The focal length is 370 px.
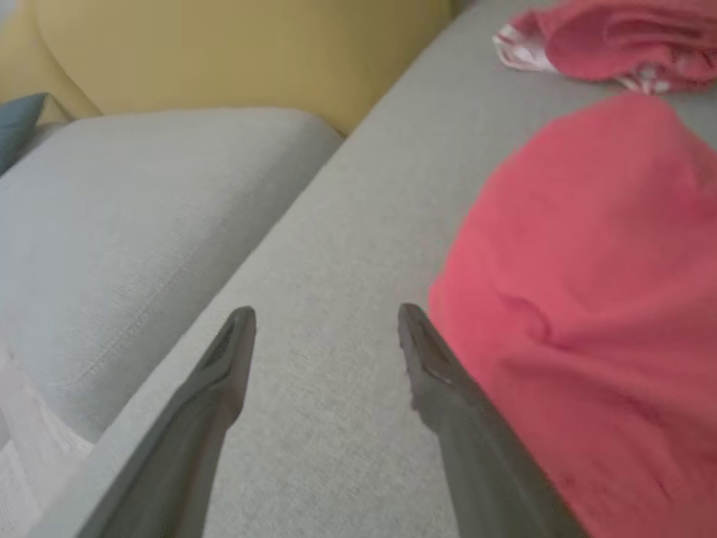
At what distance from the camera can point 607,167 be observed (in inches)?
5.55

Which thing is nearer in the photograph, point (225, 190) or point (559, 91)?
point (559, 91)

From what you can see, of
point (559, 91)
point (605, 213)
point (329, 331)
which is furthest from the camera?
point (559, 91)

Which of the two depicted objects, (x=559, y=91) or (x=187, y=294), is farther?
(x=187, y=294)

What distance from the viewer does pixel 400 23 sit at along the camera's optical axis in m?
0.57

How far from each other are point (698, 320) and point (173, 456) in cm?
13.1

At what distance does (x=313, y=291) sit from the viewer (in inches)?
10.74

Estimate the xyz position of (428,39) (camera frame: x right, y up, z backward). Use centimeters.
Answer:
(11.6, 38.3, -63.0)

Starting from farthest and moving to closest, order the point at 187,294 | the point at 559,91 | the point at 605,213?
the point at 187,294, the point at 559,91, the point at 605,213

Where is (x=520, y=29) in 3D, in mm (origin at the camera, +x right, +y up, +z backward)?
(144, 214, -340)

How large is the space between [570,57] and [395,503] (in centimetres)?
35.2

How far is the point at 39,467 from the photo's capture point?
0.72 m

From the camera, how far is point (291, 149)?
53.8 cm

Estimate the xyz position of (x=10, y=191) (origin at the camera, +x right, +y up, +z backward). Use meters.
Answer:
(-0.886, 0.200, -0.837)

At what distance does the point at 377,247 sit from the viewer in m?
0.28

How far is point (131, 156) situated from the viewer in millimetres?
642

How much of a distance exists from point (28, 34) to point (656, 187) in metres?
1.62

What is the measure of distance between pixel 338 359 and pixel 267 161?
0.38 meters

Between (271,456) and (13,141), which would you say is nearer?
(271,456)

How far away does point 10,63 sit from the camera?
1.24 meters

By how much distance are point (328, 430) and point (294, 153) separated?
1.426ft

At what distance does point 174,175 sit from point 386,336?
0.46m

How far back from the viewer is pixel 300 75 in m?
0.59
